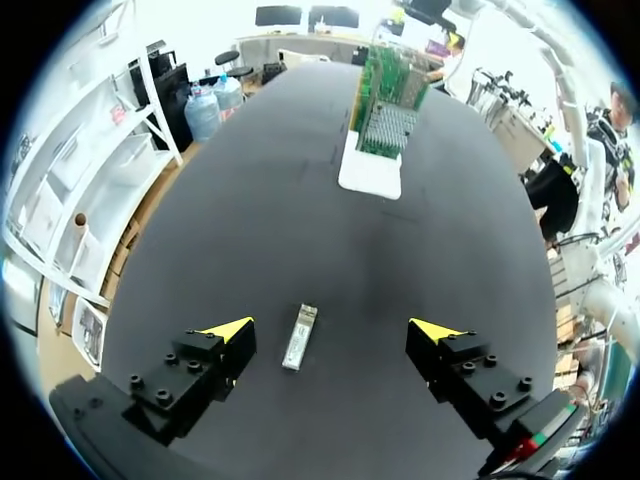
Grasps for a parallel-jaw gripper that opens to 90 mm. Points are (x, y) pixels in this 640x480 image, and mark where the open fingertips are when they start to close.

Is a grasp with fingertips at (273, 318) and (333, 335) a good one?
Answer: Yes

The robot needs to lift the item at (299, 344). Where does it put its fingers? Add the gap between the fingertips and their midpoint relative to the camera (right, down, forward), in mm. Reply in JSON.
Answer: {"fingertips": [[279, 331], [320, 344]], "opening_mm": 36, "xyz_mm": [-26, 79, 165]}

